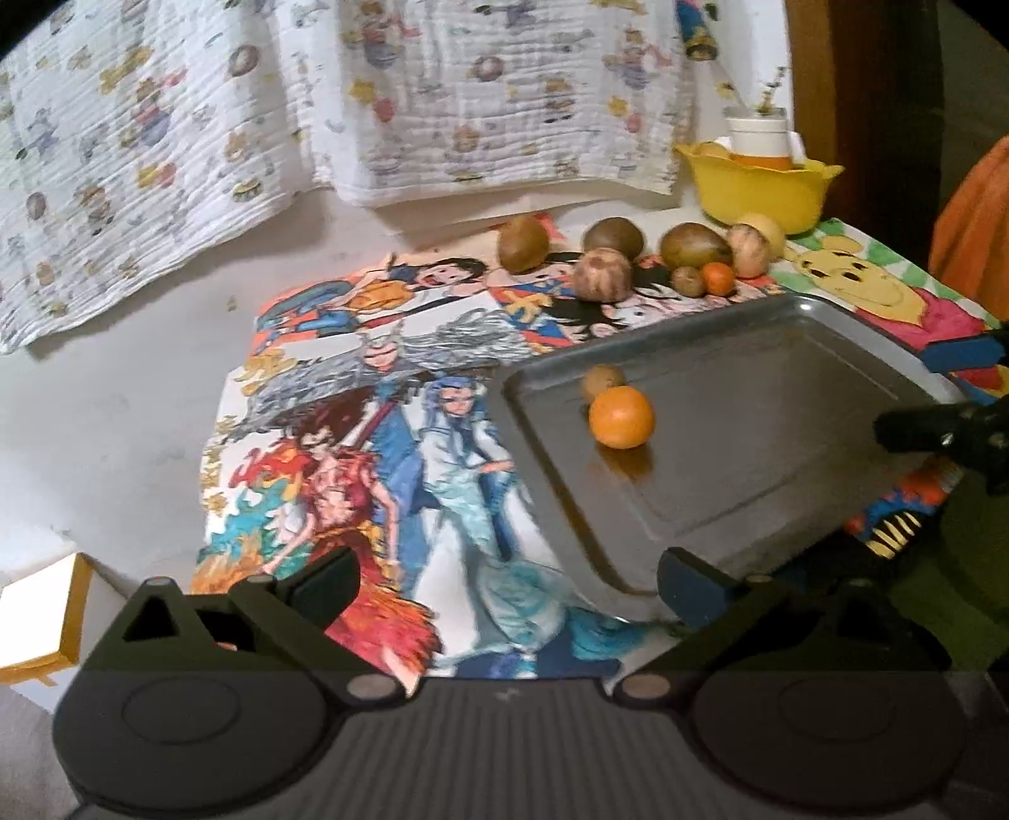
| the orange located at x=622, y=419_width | 0.035 metres |
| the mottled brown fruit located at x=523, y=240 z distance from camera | 0.434 metres |
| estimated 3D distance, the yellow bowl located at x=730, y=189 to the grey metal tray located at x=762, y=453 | 0.384 metres |
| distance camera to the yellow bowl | 0.444 metres |
